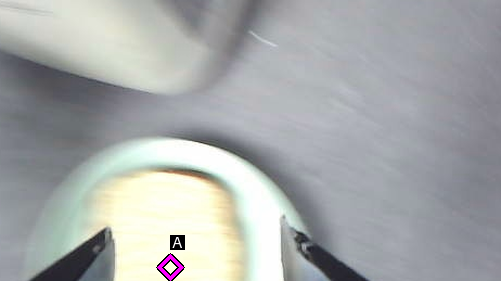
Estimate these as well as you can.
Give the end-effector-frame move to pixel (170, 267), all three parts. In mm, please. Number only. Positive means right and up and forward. [-20, -131, 173]
